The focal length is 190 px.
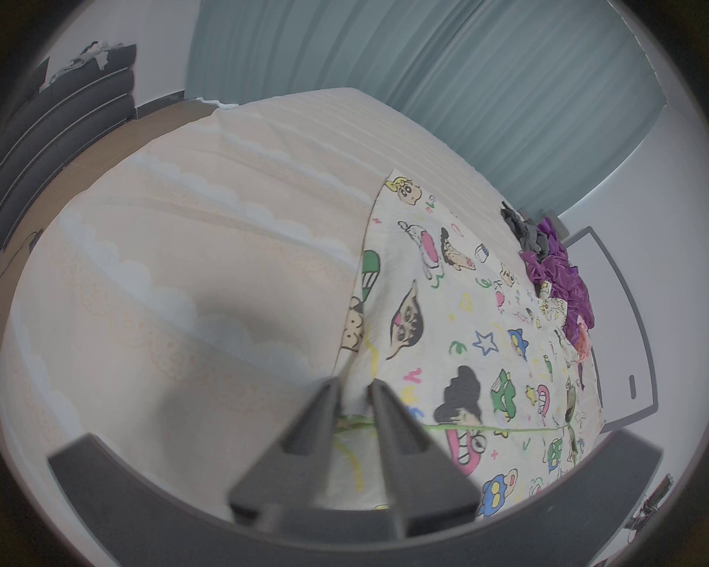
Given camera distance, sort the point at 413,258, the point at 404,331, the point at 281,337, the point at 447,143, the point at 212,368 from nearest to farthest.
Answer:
the point at 212,368, the point at 281,337, the point at 404,331, the point at 413,258, the point at 447,143

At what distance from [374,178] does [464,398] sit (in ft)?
0.73

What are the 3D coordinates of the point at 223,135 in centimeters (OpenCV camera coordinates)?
(-13.0, -14.8, 13.8)

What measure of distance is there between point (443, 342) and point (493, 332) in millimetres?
74

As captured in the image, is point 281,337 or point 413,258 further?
point 413,258

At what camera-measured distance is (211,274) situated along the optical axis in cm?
8.4

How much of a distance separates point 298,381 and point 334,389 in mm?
17

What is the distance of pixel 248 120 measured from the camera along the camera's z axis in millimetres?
169

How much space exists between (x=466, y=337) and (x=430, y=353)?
45mm

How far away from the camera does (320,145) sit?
0.20 metres

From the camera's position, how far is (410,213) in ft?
0.59

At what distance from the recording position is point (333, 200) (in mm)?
151

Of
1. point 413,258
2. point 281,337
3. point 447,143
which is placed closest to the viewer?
point 281,337

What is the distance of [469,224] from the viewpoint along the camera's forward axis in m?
0.27

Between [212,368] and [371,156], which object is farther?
[371,156]

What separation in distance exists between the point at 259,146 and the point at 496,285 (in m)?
0.31

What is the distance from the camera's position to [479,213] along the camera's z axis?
34.8cm

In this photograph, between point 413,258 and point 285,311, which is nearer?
point 285,311

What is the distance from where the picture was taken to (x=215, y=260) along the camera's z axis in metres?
0.09

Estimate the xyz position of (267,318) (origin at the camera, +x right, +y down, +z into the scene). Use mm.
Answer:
(-41, 17, 87)

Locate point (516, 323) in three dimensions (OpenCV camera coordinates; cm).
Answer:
(20.3, 5.1, 19.0)

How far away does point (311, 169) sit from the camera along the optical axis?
0.16 metres

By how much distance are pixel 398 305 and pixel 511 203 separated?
1.90 metres
